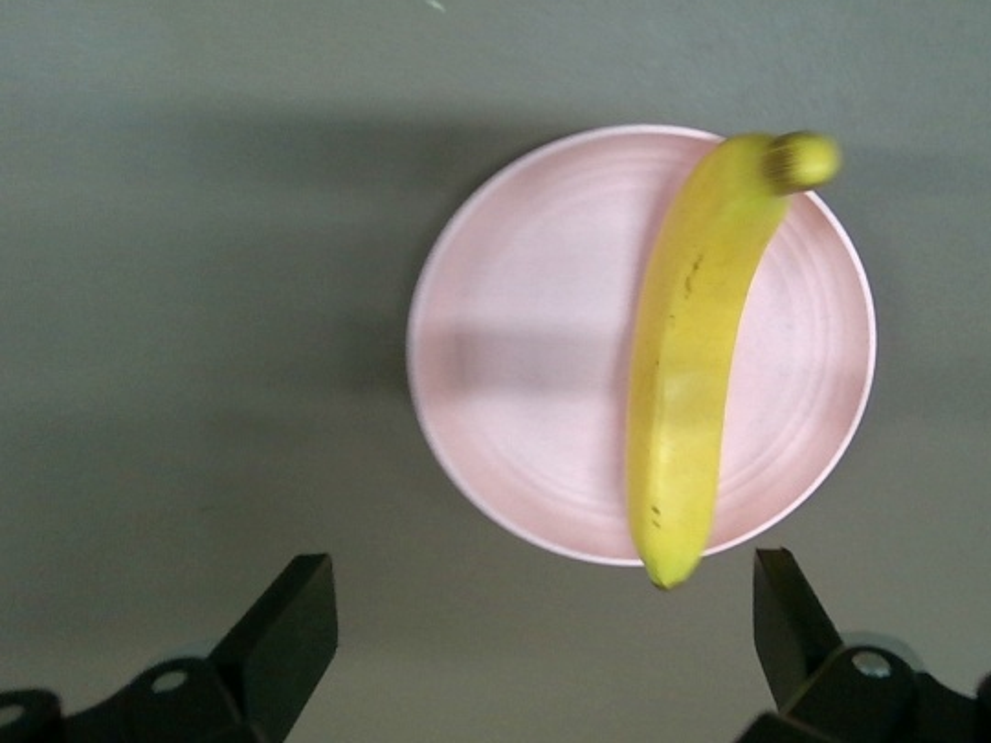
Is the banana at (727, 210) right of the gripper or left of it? right
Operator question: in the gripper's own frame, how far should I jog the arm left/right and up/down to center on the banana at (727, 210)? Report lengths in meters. 0.066 meters right, 0.083 meters up
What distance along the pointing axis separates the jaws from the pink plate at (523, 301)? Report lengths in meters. approximately 0.152 meters
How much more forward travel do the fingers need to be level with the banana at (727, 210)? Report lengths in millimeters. approximately 129 millimeters
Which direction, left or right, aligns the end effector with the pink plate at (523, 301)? left
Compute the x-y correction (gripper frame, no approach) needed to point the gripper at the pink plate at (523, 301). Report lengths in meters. 0.017 meters left, 0.044 meters up
